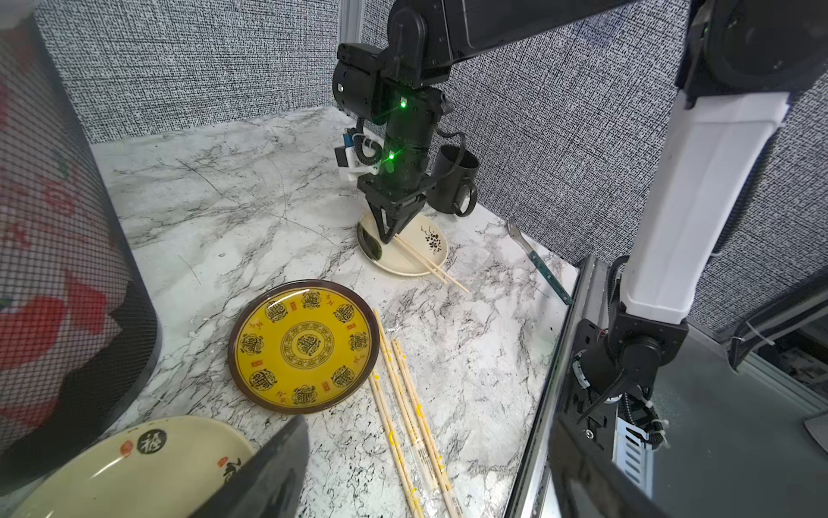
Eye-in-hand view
measured fingertip distance to the cream plate at (153, 472): 25 cm.
measured fingertip distance to the yellow plate at (303, 348): 25 cm.
